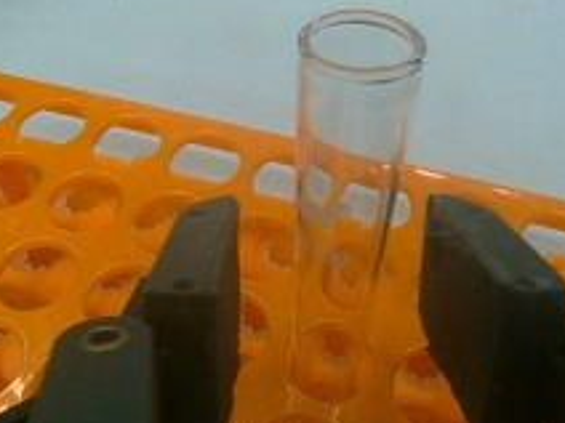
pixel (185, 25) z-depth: 0.28 metres
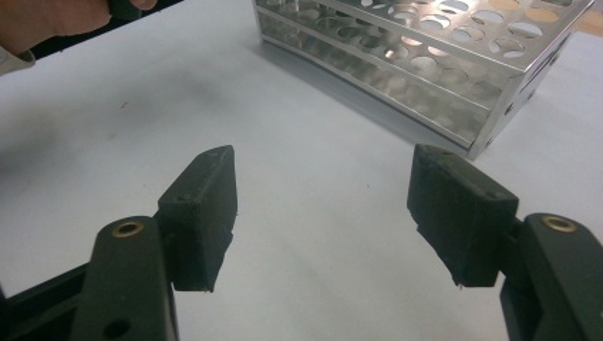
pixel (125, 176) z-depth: 0.23 metres
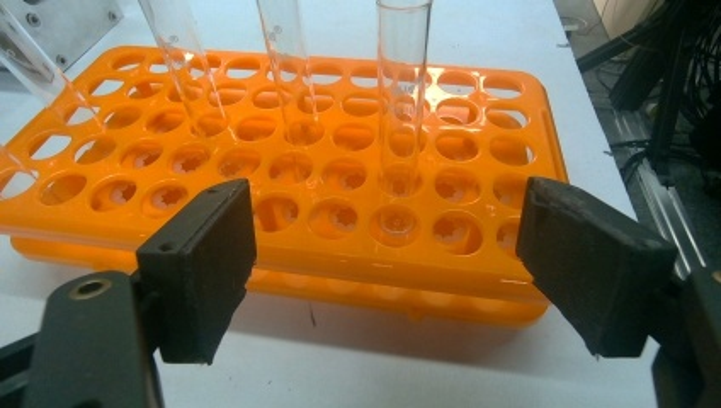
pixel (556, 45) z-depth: 0.29 metres
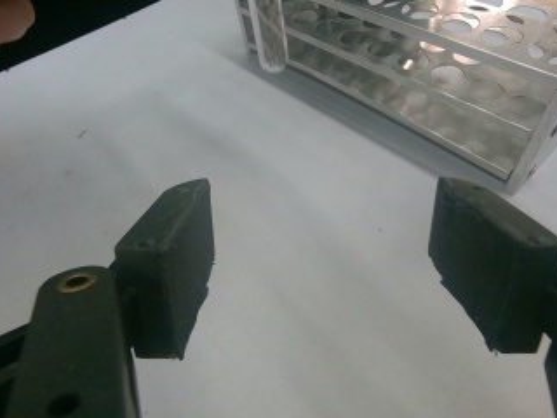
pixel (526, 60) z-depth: 0.16 metres
